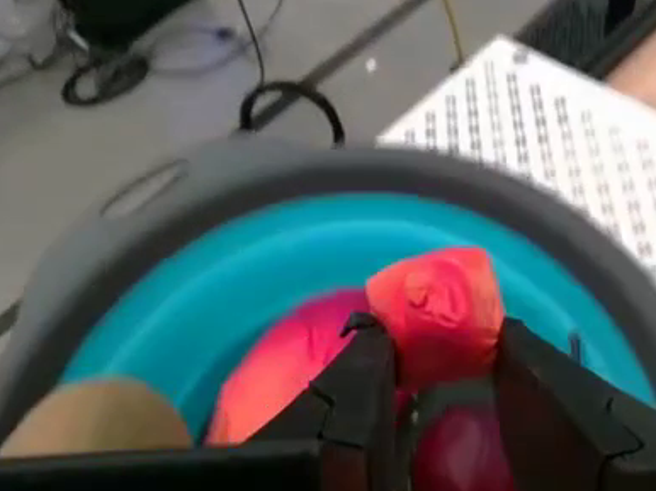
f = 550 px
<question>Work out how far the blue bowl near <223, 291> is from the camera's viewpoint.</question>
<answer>20.0 cm</answer>
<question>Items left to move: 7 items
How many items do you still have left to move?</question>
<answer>7 items</answer>
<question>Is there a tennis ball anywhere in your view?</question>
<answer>No, there isn't.</answer>
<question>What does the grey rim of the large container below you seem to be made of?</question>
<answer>It seems to be made of plastic.</answer>
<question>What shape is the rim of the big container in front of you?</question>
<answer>Rounded, like a circle or oval.</answer>
